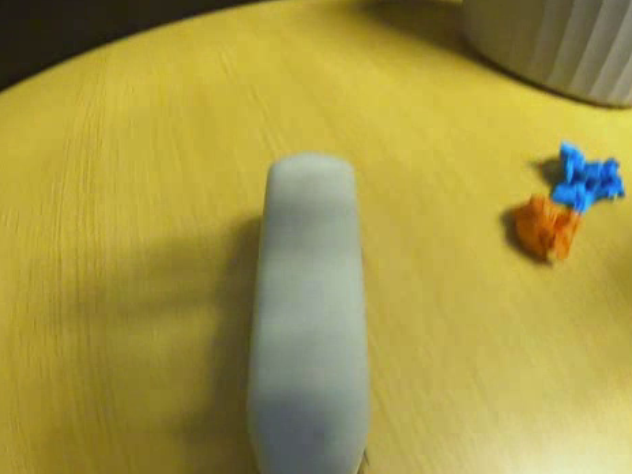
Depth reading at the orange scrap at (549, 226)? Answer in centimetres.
18.9

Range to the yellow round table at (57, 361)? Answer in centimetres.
17.3

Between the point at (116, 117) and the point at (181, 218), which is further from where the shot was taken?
point at (116, 117)

